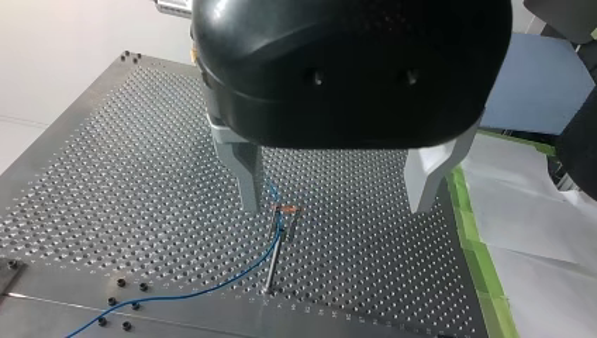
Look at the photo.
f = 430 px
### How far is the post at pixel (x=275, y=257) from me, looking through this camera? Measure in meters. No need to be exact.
0.59 meters

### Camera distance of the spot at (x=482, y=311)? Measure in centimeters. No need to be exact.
67 centimeters

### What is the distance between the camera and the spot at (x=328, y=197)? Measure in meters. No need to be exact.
0.80 meters

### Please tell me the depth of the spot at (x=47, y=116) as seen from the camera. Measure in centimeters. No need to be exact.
179 centimeters

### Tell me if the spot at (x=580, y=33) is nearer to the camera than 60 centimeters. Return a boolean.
False

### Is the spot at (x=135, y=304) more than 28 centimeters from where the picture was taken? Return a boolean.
True

